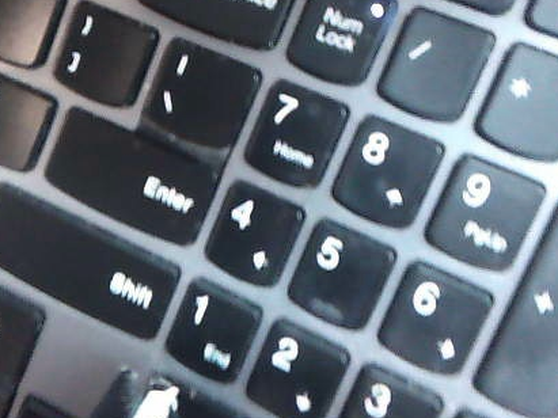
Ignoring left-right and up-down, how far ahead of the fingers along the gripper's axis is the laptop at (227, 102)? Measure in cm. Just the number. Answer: 3.1
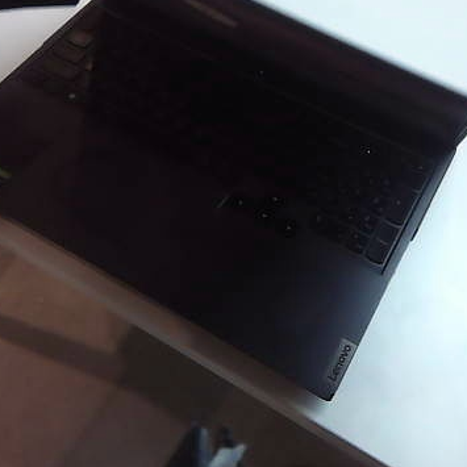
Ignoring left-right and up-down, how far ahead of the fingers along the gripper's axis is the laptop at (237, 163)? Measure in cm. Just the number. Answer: 35.4
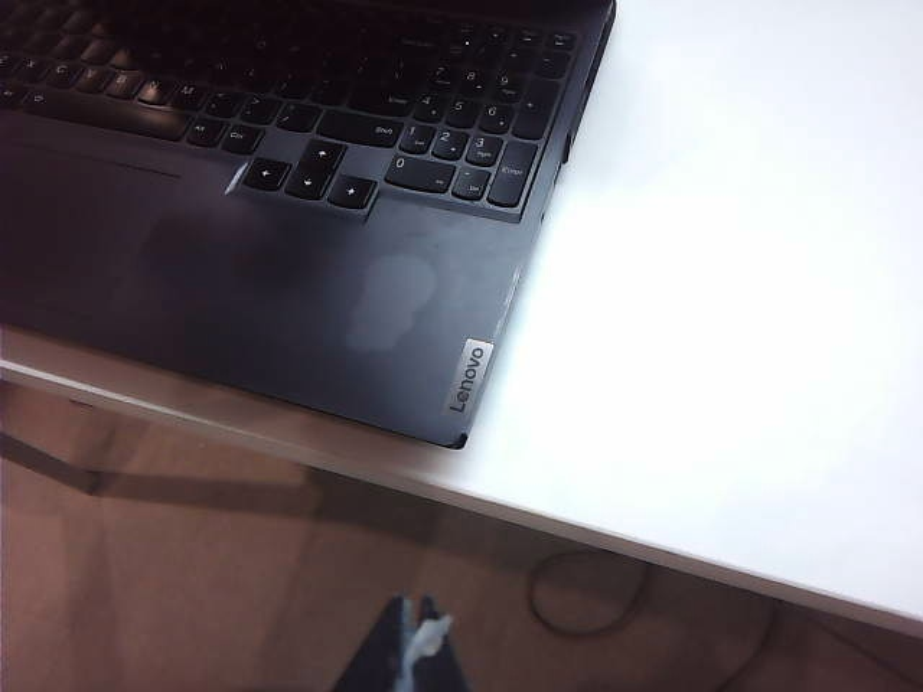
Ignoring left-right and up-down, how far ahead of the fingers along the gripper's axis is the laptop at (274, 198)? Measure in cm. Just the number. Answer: 21.2
